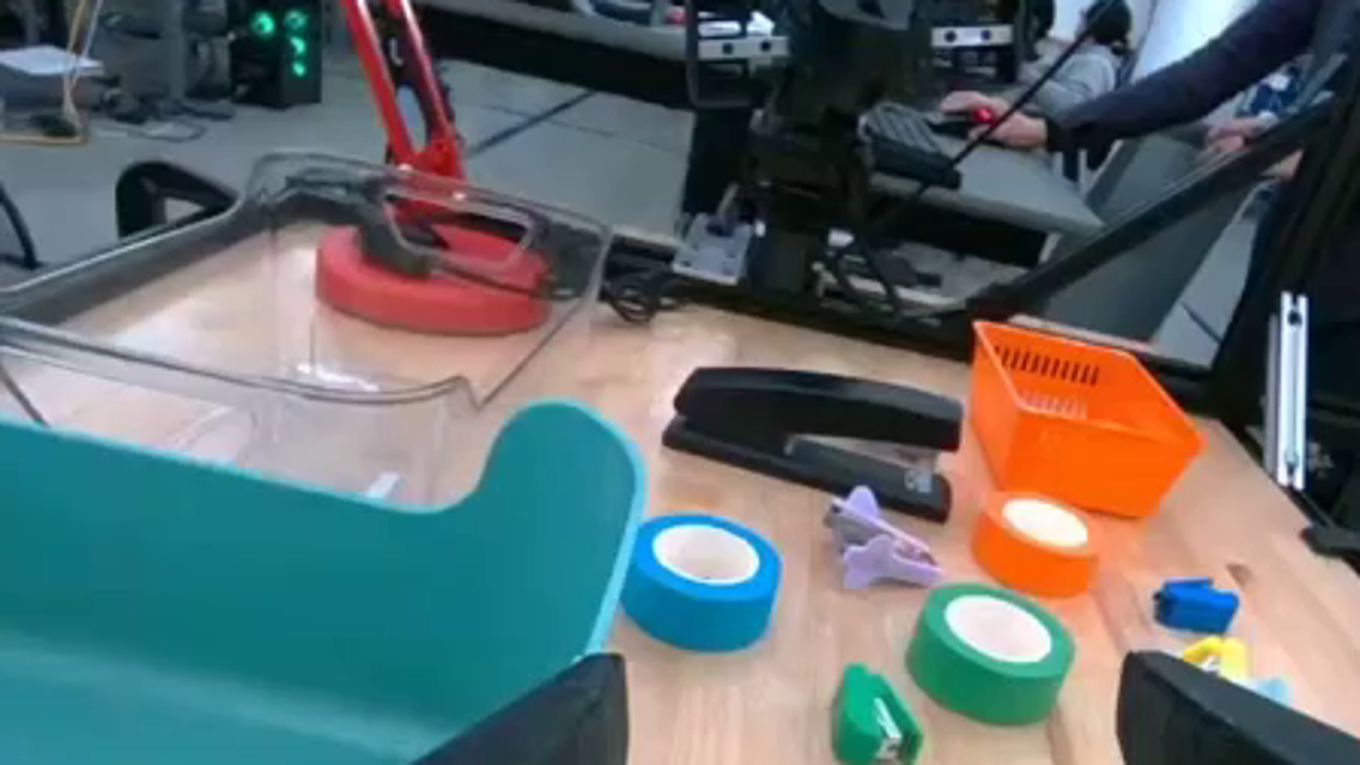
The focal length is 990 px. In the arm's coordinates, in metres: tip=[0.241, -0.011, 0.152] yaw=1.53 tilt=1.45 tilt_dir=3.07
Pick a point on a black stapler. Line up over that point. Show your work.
Black stapler: pixel (754, 423)
Spot straight below the gripper: below the image
Gap right in the image ≈ 0.002 m
Gap up in the image ≈ 0.394 m
Image right, in the arm's axes = (cos(yaw), sin(yaw)) = (cos(1.53), sin(1.53)) = (0.041, 0.999)
Image up, in the arm's axes = (-sin(yaw), cos(yaw)) = (-0.999, 0.041)
Move = gap right * image right + gap up * image up = 0.002 * (0.041, 0.999) + 0.394 * (-0.999, 0.041) = (-0.394, 0.018) m
Goal = tip + move = (0.241, -0.011) + (-0.394, 0.018) = (-0.153, 0.007) m
Length of the move = sqrt((-0.394)^2 + 0.018^2) = 0.394 m
Lined up to begin with (within 0.02 m)? 0.394 >= 0.02, so no
